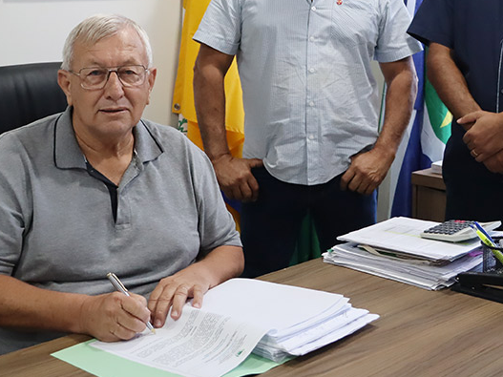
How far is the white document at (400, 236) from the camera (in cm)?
174.8
